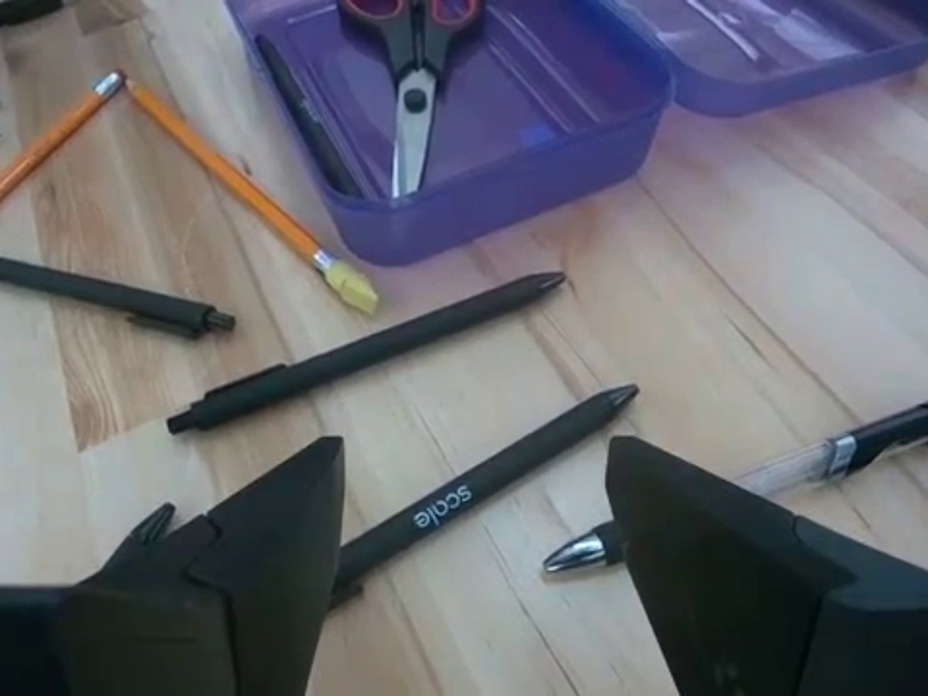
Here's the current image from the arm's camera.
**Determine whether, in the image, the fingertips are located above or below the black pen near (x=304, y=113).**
Below.

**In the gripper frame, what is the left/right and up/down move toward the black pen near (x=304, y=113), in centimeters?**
6.3 cm to the left; 5.8 cm up.

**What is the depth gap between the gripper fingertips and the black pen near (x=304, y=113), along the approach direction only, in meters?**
0.204 m.

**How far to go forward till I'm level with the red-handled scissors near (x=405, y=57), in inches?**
9.0 in.

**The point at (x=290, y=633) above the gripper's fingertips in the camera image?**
No.

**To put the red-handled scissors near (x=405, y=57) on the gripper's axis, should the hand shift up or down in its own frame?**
Up.

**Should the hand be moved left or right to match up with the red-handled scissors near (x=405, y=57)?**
Left.

